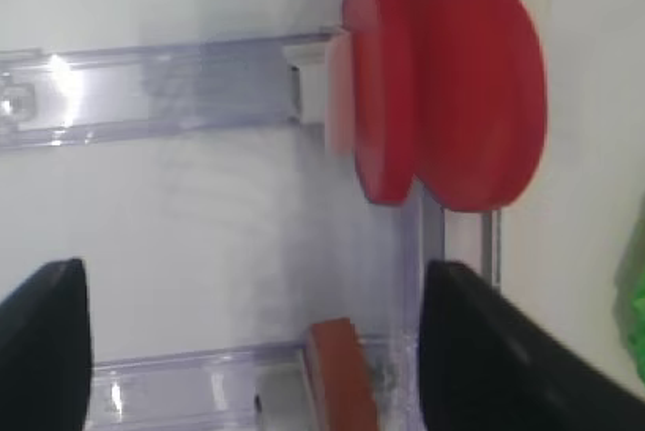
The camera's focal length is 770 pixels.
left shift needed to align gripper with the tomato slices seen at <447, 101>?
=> no
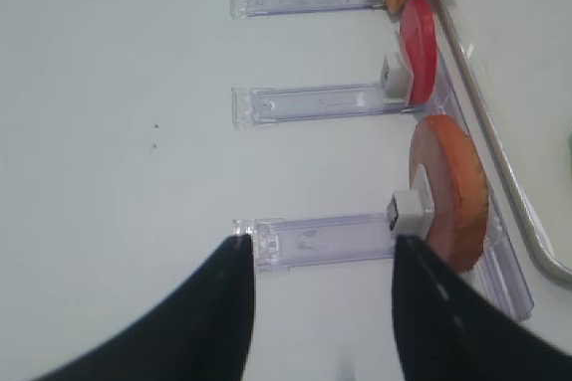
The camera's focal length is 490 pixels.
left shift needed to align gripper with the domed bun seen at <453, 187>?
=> no
